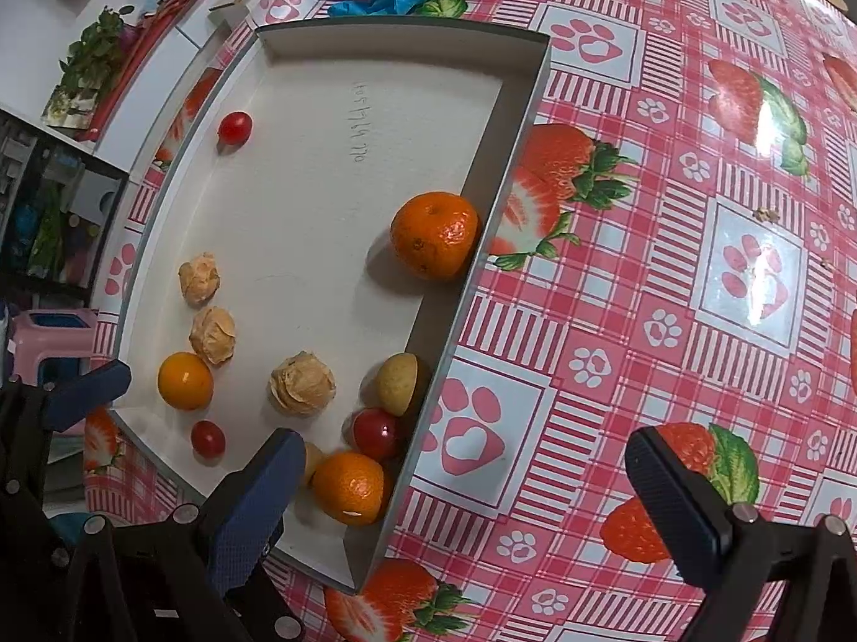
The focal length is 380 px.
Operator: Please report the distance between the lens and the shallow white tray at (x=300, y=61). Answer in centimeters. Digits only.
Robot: 21.1
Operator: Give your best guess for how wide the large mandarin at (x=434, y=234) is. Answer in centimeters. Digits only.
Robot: 3.6
